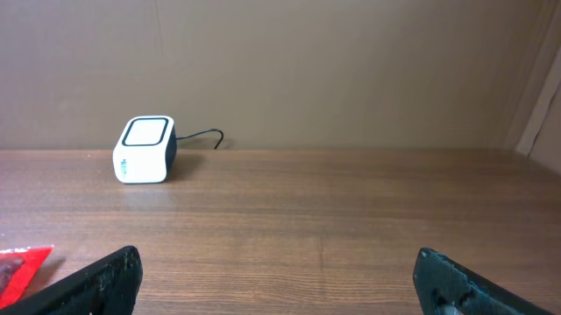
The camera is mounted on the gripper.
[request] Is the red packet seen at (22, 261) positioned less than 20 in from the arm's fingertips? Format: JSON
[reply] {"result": true}
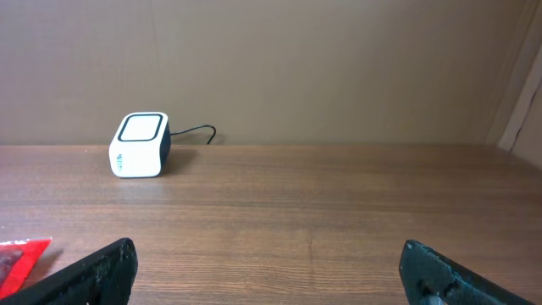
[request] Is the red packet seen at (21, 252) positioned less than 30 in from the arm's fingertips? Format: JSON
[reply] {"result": true}
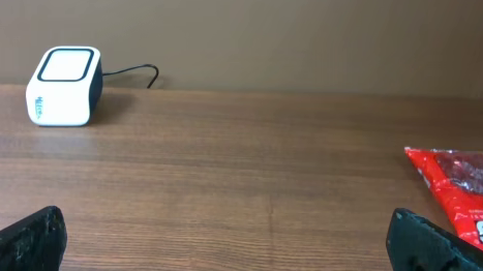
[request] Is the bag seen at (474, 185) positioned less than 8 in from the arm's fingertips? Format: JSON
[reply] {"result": false}
